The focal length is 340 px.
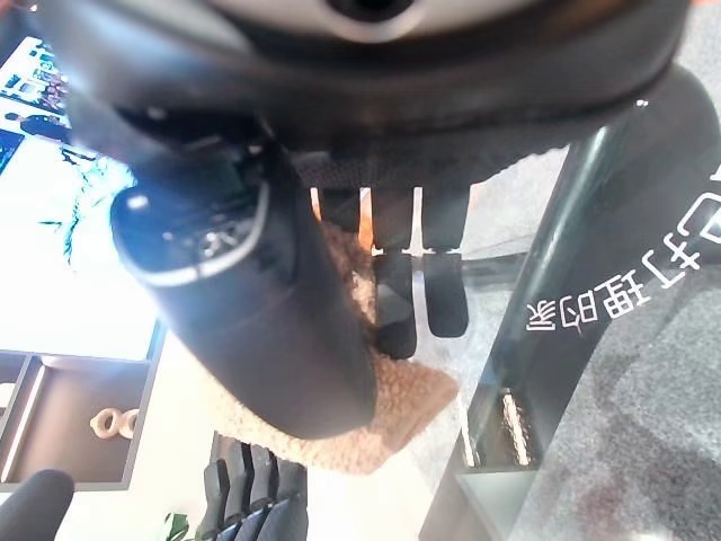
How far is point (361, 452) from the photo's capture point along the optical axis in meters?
0.11

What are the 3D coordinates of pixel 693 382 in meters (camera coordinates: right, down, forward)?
(0.184, 0.055, 0.188)

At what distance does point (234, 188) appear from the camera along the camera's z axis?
0.05 meters

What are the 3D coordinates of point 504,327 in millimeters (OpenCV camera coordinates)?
(123, 38, 294)

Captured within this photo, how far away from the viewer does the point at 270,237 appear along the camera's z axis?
0.05 meters

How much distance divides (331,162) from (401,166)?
0.01m

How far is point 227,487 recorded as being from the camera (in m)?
0.21

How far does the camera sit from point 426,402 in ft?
0.37

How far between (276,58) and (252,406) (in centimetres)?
6.1

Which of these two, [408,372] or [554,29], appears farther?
[408,372]

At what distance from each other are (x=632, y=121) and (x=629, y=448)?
21.4 cm

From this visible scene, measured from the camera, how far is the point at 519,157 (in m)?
0.06

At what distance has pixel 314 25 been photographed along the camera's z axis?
0.04 meters

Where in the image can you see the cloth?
(390, 406)

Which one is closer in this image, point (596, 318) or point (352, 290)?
point (352, 290)

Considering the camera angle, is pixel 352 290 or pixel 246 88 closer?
pixel 246 88

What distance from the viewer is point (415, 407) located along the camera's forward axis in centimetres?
11.2

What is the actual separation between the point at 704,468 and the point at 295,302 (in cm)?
24.4
